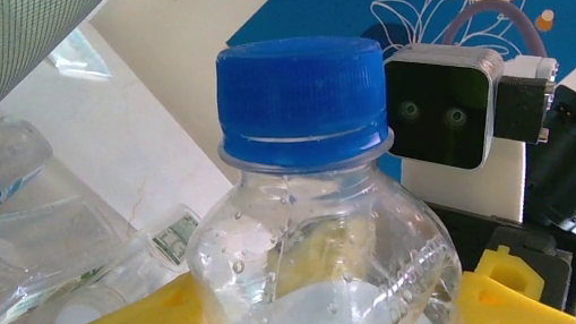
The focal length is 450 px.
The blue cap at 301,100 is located 48 mm from the end effector's fingertips.
